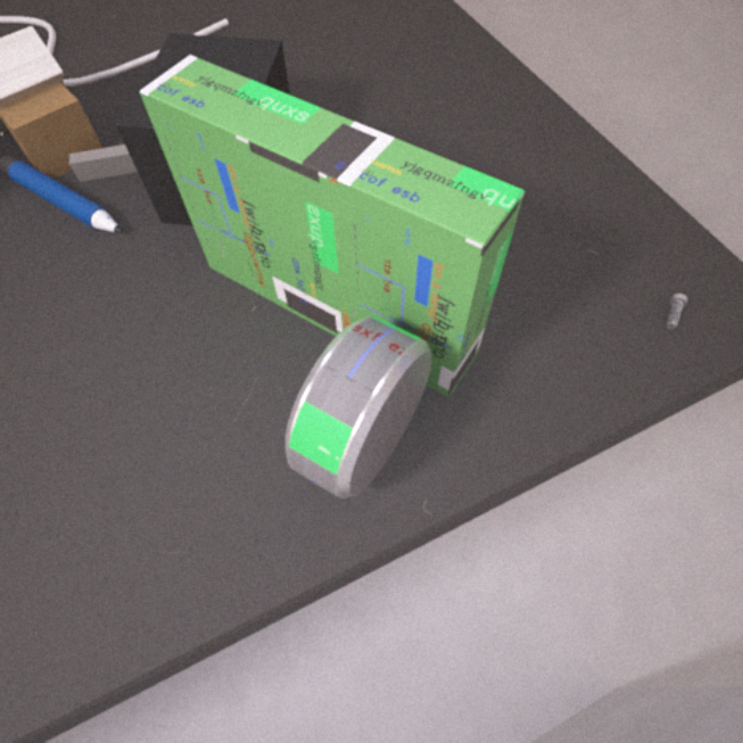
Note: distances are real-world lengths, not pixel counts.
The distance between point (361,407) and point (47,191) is 0.313 meters.
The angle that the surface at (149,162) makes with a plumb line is 0°.
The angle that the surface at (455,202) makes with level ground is 0°.
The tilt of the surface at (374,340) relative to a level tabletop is 20°.
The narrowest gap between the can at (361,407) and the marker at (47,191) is 0.205 meters.
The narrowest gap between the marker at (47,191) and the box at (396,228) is 0.068 meters.
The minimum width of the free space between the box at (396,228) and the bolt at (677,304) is 0.118 meters.
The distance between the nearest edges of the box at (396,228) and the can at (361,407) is 0.006 meters.
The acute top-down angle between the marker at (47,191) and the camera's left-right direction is 34°.
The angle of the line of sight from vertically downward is 30°.
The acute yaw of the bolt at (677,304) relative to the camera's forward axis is 29°.
